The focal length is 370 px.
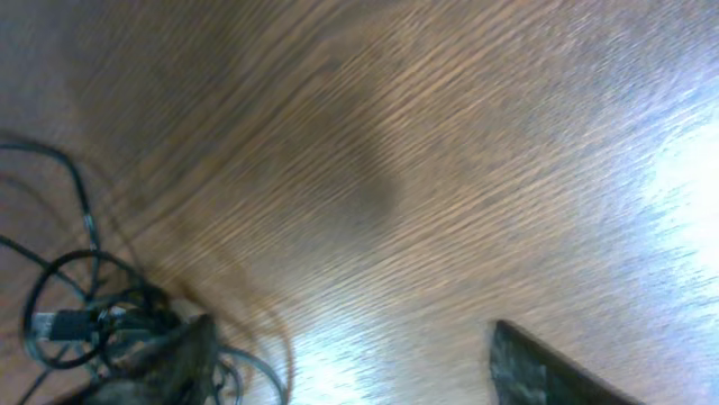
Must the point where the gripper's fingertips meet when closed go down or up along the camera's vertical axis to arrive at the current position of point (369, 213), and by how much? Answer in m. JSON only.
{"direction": "up", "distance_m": 0.030}

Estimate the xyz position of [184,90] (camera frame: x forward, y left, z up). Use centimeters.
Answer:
(15.7, 7.4, 4.8)

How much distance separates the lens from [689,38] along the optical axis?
0.336 feet

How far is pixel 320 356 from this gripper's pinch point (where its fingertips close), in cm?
10.3

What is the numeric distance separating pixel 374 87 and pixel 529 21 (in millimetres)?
53

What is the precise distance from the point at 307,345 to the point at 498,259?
106mm

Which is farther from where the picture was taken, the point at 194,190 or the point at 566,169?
the point at 194,190

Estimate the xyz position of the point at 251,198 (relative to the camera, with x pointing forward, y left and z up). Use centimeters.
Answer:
(16.6, 4.8, 0.1)

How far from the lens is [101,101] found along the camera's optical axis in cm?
17.3

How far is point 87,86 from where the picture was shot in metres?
0.17

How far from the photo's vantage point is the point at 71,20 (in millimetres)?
162

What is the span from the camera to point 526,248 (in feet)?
0.45

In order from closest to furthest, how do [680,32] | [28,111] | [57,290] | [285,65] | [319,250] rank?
[680,32] < [285,65] < [319,250] < [28,111] < [57,290]

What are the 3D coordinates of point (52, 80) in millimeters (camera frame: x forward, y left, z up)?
(177, 150, 59)

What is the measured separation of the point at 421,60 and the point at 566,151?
58 millimetres

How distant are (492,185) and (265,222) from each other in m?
0.10

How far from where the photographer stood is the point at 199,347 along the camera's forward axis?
0.08m

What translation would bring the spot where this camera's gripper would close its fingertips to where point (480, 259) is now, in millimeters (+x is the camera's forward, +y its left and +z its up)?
(48, -49, 12)

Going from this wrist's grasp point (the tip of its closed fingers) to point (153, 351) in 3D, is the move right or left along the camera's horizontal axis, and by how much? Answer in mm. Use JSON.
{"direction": "left", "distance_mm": 40}

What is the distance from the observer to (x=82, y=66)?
0.555 feet

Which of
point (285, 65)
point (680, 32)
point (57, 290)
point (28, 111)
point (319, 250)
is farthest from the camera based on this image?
point (57, 290)

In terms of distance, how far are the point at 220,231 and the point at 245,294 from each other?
1.41 inches

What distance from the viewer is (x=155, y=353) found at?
70 millimetres

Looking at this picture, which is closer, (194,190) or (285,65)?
(285,65)

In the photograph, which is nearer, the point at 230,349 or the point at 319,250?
the point at 319,250

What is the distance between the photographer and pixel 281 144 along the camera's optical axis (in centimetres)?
15.2

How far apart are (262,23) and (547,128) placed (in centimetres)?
10.9
